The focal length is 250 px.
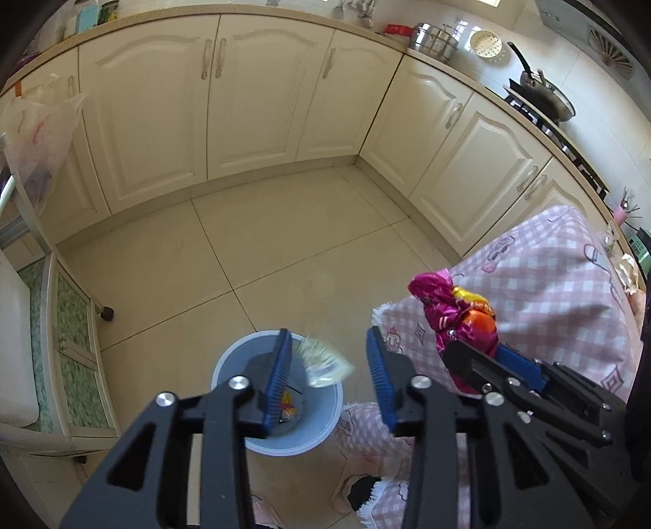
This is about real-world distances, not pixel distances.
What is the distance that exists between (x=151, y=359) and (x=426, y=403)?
0.78 m

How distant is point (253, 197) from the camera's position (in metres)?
1.03

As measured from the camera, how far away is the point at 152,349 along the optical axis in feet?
1.93

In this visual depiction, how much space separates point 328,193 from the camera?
3.904 ft

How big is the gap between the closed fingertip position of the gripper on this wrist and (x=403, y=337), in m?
0.30

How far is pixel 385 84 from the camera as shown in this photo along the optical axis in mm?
965

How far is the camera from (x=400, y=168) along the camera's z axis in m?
1.18

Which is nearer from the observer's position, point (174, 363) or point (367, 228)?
point (174, 363)

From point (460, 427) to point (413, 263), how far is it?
1086mm

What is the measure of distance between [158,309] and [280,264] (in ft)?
1.50

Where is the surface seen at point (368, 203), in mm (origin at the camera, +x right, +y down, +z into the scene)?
(207, -347, 1236)

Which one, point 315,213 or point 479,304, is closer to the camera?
point 479,304

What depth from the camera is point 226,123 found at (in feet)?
2.43

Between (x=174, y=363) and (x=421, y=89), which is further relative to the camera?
(x=421, y=89)

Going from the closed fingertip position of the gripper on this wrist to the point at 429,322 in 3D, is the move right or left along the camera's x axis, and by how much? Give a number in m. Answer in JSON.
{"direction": "right", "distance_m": 0.064}

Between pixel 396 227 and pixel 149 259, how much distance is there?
1.10 metres

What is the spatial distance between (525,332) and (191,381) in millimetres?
748

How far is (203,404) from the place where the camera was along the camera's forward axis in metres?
0.07

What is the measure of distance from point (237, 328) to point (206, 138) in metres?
0.67

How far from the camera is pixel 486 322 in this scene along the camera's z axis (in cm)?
12.3

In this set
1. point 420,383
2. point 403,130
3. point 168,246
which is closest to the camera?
point 420,383

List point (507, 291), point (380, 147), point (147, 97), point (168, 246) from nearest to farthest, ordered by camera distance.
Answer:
point (507, 291) → point (147, 97) → point (168, 246) → point (380, 147)

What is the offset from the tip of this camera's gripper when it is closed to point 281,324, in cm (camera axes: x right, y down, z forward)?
(-14.4, 13.0, 63.6)

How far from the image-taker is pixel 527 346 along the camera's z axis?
0.19m

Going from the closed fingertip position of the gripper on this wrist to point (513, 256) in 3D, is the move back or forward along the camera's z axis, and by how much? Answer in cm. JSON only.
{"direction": "forward", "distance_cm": 10.3}

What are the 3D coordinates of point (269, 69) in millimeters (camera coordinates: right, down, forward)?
(-201, -701, 640)

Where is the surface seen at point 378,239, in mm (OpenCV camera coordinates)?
(226, -143, 1106)
